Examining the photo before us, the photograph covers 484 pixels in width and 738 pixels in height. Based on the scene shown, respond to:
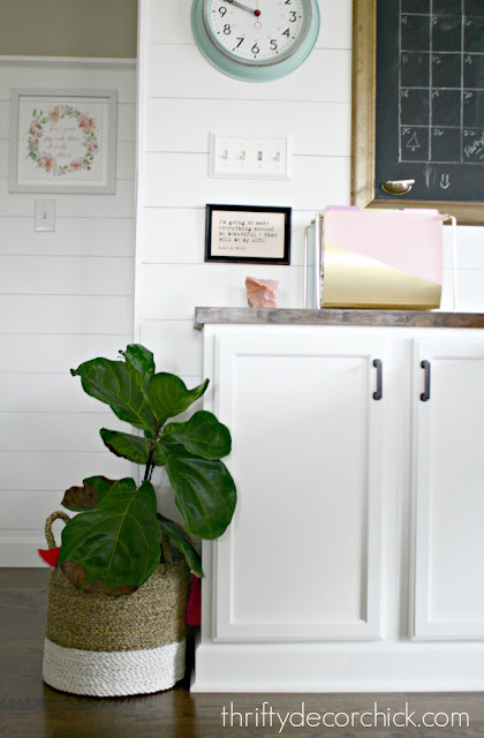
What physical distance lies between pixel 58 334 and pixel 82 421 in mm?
368

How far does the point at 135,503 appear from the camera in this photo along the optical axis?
1.55 meters

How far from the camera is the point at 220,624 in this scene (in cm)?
163

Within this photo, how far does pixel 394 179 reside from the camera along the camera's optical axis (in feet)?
6.61

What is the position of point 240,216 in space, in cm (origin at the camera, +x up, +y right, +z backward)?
(42, 0, -198)

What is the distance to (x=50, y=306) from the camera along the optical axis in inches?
116

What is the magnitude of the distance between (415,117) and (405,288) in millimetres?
581

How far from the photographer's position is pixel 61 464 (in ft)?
9.68

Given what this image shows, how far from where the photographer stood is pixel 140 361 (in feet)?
5.45

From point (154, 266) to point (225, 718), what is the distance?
113 cm

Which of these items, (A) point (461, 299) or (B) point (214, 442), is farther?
(A) point (461, 299)

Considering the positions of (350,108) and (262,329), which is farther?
(350,108)

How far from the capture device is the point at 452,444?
66.3 inches

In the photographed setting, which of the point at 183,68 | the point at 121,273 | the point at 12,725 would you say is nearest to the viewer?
the point at 12,725

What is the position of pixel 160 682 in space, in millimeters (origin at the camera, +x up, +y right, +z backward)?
(-713, -185, -1637)

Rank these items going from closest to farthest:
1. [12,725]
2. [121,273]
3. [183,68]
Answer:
[12,725] < [183,68] < [121,273]

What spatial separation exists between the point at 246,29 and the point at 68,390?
1.59 meters

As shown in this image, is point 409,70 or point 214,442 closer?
point 214,442

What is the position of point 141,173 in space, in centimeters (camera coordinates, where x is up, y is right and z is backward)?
(53, -28, -196)

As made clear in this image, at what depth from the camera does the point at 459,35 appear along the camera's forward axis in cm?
202

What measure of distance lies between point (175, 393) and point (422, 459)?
0.59m

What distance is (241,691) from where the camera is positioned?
5.38 ft

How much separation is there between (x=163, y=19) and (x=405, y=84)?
0.70 m
